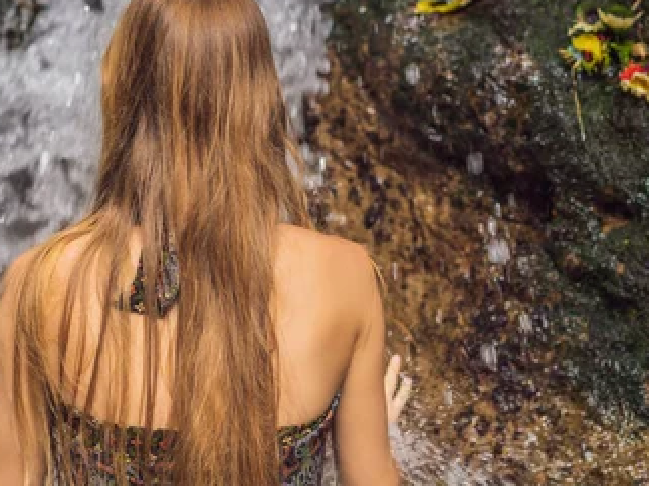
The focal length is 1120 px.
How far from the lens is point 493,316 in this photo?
3353mm

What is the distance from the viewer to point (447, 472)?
124 inches

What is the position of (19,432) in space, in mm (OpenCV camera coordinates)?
(-554, 344, 1992)

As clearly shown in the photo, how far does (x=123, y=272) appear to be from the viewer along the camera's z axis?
185 cm

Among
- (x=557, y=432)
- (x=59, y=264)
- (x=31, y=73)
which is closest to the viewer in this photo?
(x=59, y=264)

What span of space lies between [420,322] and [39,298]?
1762mm

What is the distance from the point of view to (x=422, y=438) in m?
3.25

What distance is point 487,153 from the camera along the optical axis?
345 centimetres

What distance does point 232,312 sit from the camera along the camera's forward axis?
73.2 inches

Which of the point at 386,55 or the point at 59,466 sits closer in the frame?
the point at 59,466

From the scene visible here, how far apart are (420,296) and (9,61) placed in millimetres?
1696

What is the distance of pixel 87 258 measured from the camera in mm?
1856

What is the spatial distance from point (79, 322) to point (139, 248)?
16 cm

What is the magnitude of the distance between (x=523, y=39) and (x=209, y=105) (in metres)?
1.83

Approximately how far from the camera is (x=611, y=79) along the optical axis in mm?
3363

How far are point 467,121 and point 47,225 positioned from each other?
1430 mm

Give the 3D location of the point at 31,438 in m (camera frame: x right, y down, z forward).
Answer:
(-0.53, 0.36, 1.99)

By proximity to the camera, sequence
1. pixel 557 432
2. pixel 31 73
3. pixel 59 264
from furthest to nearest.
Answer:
pixel 31 73, pixel 557 432, pixel 59 264

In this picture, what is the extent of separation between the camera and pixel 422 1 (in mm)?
3613

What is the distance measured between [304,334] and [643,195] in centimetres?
168

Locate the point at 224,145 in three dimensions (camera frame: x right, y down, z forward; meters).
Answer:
(-0.17, -0.16, 1.89)

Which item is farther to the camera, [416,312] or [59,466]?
[416,312]

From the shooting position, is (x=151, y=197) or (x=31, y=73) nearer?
(x=151, y=197)
